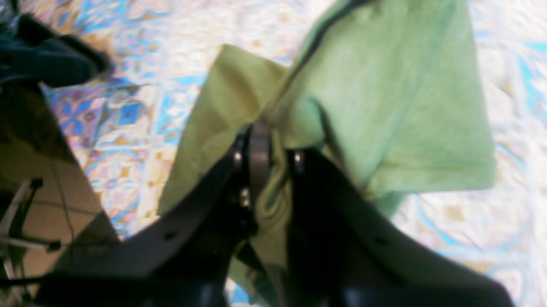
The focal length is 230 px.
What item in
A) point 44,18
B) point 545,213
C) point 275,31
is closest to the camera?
point 545,213

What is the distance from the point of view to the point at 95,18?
0.342 metres

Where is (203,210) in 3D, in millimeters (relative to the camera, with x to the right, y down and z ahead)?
(-20, 17, 69)

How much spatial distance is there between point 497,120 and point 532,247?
3.84 inches

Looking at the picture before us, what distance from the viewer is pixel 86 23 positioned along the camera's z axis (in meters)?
0.344

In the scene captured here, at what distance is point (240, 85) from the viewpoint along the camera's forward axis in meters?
0.215

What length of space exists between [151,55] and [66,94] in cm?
14.1

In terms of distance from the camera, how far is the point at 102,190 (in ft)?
0.896

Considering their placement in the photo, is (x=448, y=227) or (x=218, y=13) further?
(x=218, y=13)

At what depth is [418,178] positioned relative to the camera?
169 millimetres

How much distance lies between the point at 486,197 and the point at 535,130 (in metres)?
0.067

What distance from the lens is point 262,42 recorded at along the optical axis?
0.850 ft

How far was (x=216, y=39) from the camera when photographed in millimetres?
276

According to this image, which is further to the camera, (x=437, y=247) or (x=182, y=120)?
(x=182, y=120)

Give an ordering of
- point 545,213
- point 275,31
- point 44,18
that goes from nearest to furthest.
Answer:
point 545,213, point 275,31, point 44,18

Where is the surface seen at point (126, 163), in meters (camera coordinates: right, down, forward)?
(-0.171, 0.012, 0.272)

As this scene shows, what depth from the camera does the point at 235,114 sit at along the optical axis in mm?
211

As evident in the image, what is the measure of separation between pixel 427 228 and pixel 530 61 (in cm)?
16.5

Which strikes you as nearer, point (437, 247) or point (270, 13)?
point (437, 247)

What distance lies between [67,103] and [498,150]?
48.4 centimetres

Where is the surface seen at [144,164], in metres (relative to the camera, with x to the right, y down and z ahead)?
(-0.147, 0.012, 0.266)

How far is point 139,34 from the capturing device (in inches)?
12.20

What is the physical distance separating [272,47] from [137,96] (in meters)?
0.175
